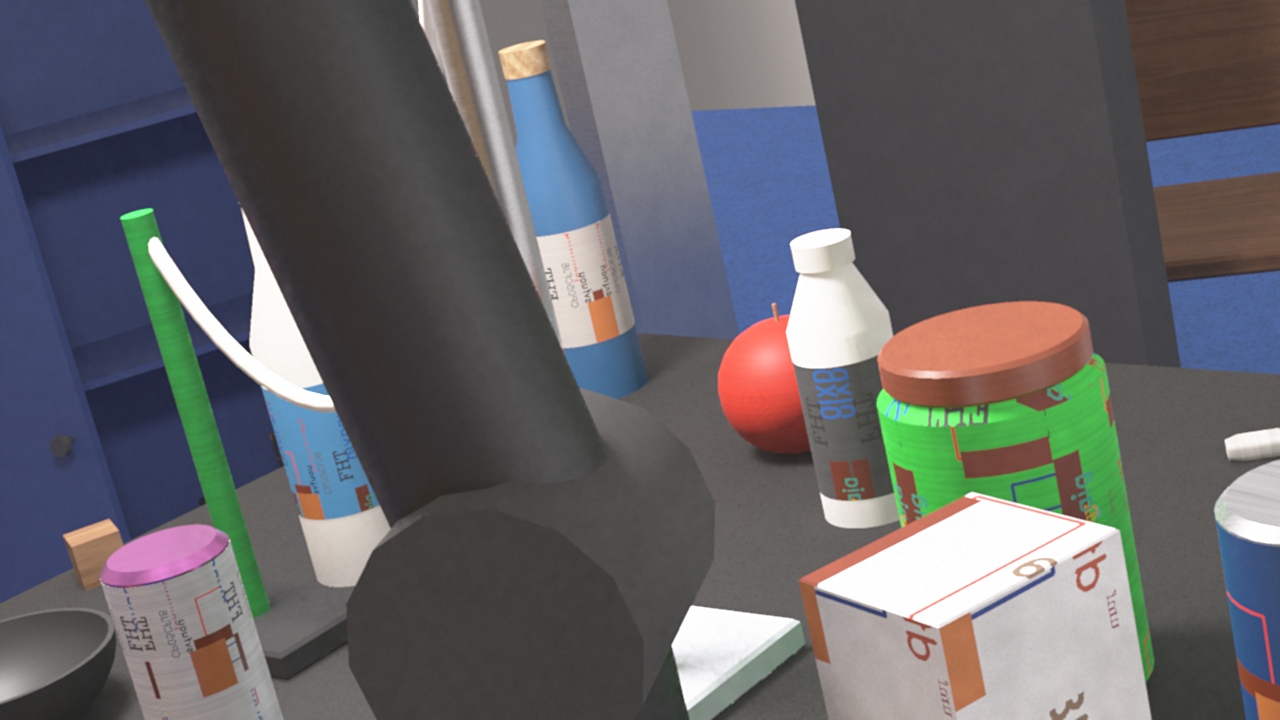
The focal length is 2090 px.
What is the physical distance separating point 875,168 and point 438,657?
2.12m

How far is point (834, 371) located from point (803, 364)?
0.058 ft

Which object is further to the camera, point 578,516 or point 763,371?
point 763,371

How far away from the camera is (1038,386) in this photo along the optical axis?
77.5 cm

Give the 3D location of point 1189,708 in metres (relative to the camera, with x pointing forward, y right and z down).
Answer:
(0.808, 0.213, 0.135)

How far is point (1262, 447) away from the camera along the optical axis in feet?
3.35

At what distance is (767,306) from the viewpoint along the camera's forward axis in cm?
477.4

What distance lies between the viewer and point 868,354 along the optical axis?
1.03 m

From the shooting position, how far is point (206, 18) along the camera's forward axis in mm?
596

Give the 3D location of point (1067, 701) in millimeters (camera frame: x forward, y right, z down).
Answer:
(648, 133, 106)

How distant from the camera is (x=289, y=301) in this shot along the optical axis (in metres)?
0.63

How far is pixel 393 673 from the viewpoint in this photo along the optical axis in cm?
63.5

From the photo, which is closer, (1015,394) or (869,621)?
(869,621)

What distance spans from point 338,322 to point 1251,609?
12.65 inches

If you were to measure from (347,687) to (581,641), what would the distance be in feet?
1.36

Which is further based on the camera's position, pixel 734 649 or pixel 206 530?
pixel 734 649

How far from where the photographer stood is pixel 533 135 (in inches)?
51.68
